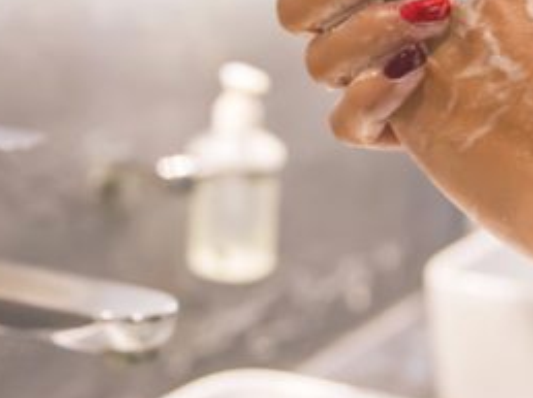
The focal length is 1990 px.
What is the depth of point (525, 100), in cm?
81.2
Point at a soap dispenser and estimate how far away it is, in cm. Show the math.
Location: (236, 184)
Edge pixels: (230, 283), (242, 62)
Span in the image = √((242 - 230)² + (283 - 62)²) = 221 px
Real span ≈ 14.9 cm
Depth = focal length × real span / span in the image = 1990 × 14.9 / 221 = 134.2 cm
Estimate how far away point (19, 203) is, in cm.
118.1
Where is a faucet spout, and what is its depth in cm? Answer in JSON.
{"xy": [23, 302], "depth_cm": 93.6}
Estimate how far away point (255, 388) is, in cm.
120.1
